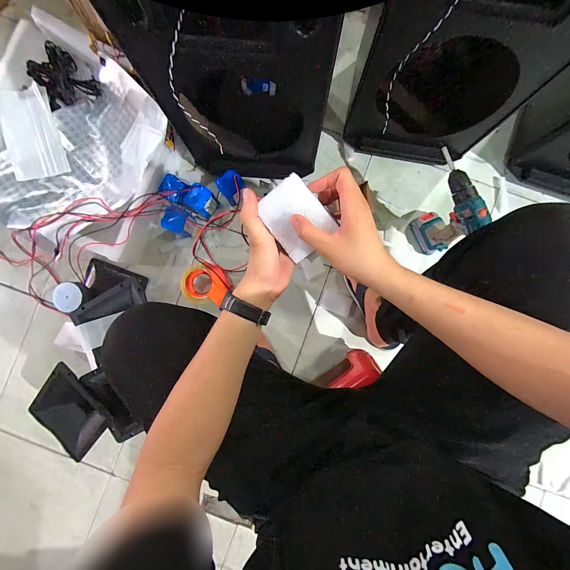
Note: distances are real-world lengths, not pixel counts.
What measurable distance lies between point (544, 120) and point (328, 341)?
2.729 feet

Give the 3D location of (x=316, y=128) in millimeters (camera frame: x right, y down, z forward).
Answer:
(83, -409, 664)

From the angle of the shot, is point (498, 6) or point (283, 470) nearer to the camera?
point (283, 470)

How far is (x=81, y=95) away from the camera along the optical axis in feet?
2.423

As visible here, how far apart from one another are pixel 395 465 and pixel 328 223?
335mm

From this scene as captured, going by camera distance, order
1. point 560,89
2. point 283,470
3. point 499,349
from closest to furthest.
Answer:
point 499,349
point 283,470
point 560,89

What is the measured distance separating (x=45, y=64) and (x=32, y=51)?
43 mm

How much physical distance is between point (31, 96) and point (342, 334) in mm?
1124

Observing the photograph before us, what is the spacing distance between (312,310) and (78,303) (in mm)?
610

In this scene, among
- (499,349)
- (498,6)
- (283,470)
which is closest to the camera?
(499,349)

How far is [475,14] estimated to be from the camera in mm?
500

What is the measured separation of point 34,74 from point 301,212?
3.259 ft

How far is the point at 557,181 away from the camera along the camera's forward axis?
0.727 metres

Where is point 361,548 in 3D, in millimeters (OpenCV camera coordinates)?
(90, 309, 298)

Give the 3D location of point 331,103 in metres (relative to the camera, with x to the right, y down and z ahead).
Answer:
(0.142, -0.559, 0.782)

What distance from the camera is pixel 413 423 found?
37.3 cm

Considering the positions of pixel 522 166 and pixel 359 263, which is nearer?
pixel 359 263

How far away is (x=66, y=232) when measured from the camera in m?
0.672

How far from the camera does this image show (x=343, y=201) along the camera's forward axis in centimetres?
28.7

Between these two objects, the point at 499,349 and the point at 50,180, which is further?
the point at 50,180

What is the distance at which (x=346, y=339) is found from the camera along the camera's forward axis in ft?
2.511

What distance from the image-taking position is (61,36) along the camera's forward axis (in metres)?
0.740

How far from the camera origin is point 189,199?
709 millimetres
